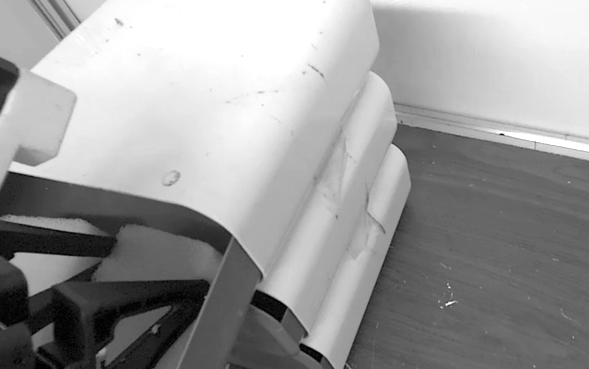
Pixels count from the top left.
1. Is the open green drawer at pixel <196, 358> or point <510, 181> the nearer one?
the open green drawer at pixel <196, 358>
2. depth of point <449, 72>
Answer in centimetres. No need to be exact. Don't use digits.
forty-seven centimetres
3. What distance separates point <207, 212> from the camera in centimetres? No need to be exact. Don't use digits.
twenty-five centimetres
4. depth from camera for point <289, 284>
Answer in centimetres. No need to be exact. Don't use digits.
thirty centimetres
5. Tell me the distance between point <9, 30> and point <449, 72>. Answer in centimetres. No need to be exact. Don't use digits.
sixty-five centimetres
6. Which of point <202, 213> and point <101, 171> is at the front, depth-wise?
point <202, 213>
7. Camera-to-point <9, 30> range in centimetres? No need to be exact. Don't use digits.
eighty-one centimetres
